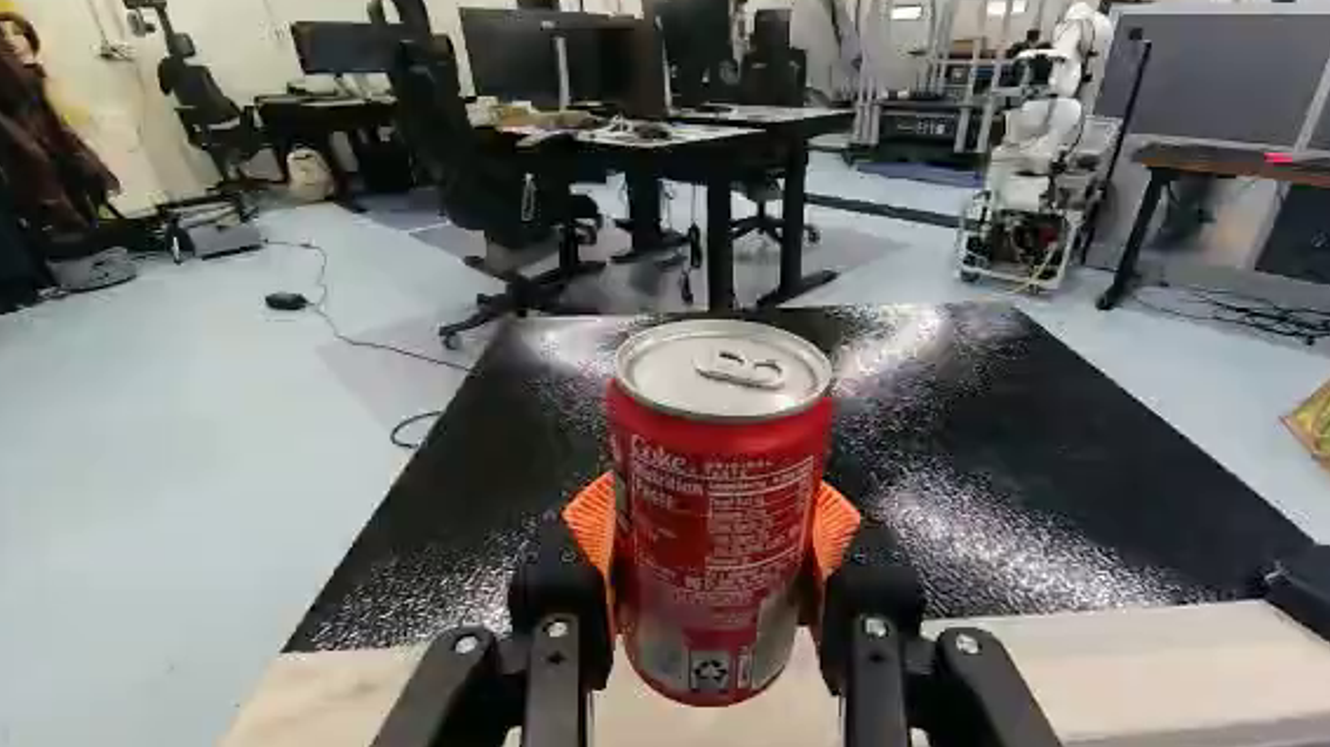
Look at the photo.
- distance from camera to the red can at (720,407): 129mm
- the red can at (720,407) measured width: 51mm
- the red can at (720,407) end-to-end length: 115mm
